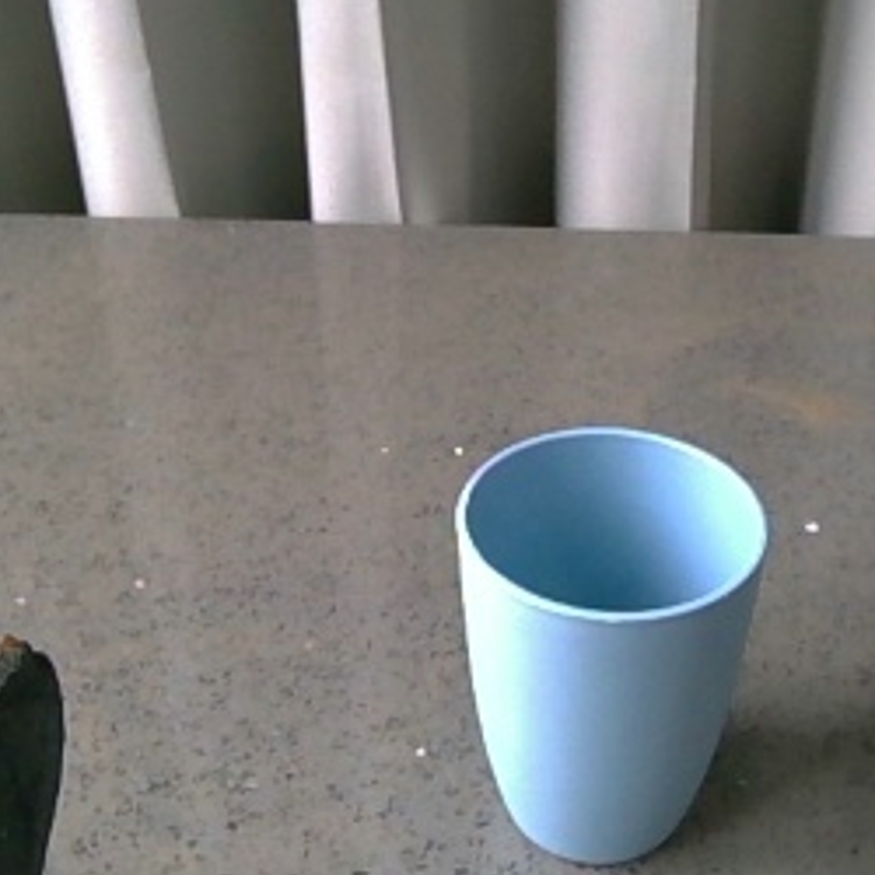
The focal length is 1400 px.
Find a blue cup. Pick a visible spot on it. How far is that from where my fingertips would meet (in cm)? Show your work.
Where the fingertips would meet: pixel (603, 692), depth: about 10.2 cm
Blue cup: pixel (610, 544), depth: about 39.3 cm
Forward = object depth - fingertip depth = 39.3 - 10.2 = 29.1 cm
Right of the fingertips: about 2.8 cm
Down from the fingertips: about 2.0 cm
Straight-line distance = sqrt(forward^2 + right^2 + down^2) = sqrt(29.1^2 + 2.8^2 + 2.0^2) = 29.3 cm
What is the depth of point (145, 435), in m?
0.574
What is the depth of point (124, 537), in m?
0.514
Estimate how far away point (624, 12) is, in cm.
67.7
